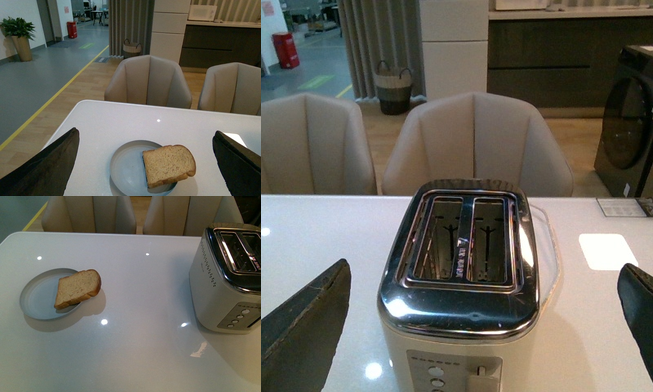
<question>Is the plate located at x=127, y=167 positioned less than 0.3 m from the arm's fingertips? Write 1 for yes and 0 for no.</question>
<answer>0</answer>
